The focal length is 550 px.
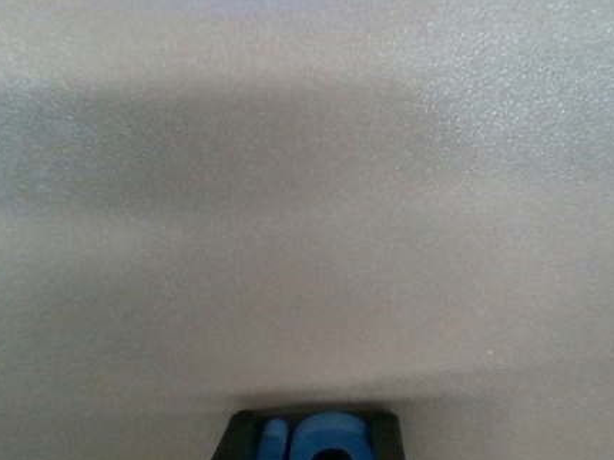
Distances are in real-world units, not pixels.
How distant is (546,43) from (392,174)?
0.05 meters

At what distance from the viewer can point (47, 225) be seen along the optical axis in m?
0.15

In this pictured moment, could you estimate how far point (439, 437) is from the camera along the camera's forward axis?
0.15 m

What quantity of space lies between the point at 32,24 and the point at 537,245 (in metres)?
0.14

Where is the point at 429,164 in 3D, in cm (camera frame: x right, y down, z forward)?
(3.2, -1.7, 14.0)

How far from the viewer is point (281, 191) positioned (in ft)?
0.47

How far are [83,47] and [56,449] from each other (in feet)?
0.36

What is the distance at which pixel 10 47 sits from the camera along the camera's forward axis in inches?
5.47

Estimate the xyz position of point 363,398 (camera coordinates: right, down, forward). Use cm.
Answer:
(1.6, 4.7, 15.3)

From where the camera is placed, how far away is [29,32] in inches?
5.43

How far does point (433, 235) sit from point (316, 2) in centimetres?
6.5

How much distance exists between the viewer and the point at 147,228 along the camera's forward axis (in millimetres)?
146

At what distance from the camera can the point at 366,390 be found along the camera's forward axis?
153 millimetres

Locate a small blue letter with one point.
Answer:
(321, 456)

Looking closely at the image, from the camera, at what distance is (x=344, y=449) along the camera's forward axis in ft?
0.47
